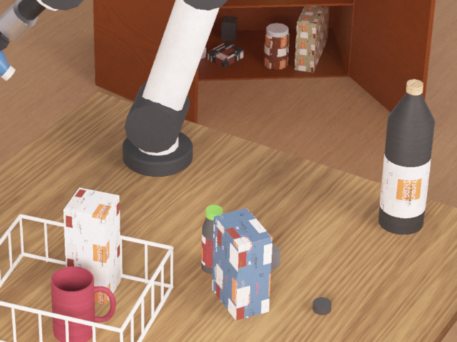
Query: Looking at the bottle located at x=406, y=163, how wide is it?
Result: Probably around 0.3 ft.
Query: Distance of the mug located at x=76, y=303 relative to the box located at x=241, y=263?
Result: Somewhere around 1.0 ft.
Query: What distance is the box located at x=241, y=263 from the camera at?
Result: I'd say 9.0 ft.
Query: What is the longest measurement of the box located at x=241, y=263?
Result: Roughly 0.6 ft.
